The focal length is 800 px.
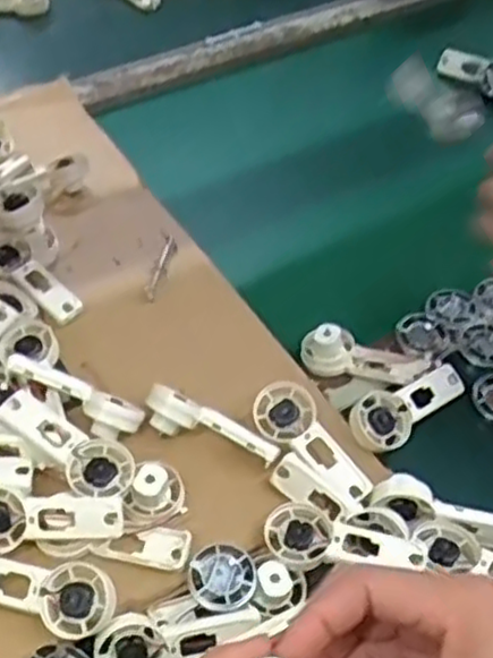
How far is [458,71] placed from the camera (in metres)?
0.867

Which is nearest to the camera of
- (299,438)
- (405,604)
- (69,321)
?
(405,604)

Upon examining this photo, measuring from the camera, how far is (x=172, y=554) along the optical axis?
461 mm

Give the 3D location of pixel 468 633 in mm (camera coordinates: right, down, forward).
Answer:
(87, 119, 308)

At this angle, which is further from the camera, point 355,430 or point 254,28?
point 254,28

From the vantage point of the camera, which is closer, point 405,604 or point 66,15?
point 405,604

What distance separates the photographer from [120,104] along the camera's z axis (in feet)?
2.812

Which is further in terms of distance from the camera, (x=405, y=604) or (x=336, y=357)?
(x=336, y=357)

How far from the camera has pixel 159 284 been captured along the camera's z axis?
0.629 metres

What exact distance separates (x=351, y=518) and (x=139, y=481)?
132 millimetres

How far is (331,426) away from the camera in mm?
541

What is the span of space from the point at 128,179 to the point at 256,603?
1.338ft

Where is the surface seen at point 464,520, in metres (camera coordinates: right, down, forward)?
(0.134, 0.119, 0.491)

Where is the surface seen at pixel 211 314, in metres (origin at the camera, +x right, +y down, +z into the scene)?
(-0.027, -0.011, 0.615)

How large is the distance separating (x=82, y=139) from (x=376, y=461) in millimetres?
425

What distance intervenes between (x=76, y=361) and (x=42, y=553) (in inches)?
6.09

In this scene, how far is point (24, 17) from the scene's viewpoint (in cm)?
95.5

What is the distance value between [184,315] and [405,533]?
23.7 cm

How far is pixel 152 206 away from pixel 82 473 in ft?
0.964

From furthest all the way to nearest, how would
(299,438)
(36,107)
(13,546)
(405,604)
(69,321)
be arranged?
1. (36,107)
2. (69,321)
3. (299,438)
4. (13,546)
5. (405,604)

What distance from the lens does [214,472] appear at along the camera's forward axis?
51.4 cm

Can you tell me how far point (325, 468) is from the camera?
0.506m

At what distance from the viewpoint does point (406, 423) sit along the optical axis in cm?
54.5
